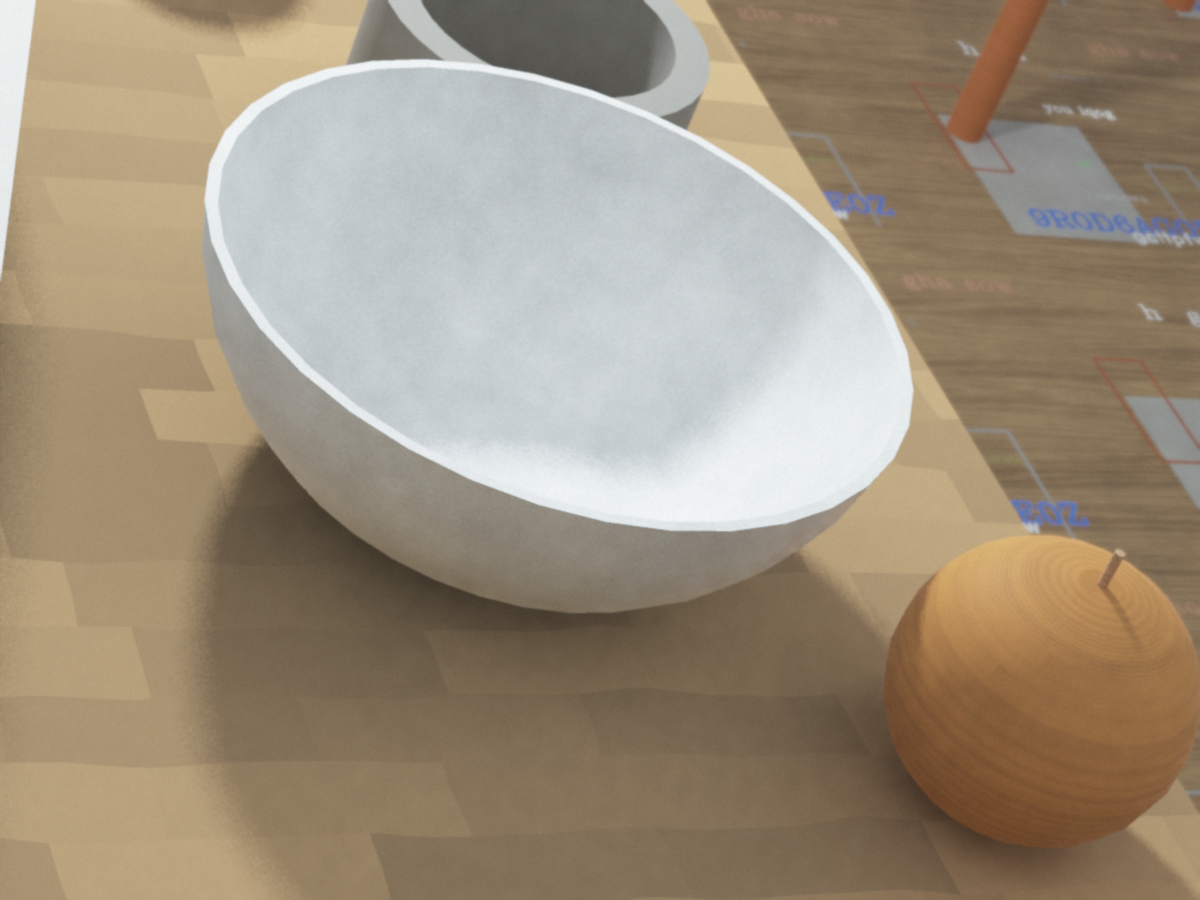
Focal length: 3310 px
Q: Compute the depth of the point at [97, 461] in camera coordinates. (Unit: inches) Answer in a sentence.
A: Its depth is about 30.8 in.
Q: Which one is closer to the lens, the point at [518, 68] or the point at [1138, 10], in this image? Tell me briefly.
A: Closer: the point at [518, 68]
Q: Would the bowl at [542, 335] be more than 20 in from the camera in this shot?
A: yep
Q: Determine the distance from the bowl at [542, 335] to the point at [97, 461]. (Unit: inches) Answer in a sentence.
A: It's about 5.3 in.
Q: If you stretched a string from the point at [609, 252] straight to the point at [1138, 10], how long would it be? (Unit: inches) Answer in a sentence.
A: I get 74.7 in.
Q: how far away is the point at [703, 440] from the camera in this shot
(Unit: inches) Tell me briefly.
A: Looks like 33.3 in.
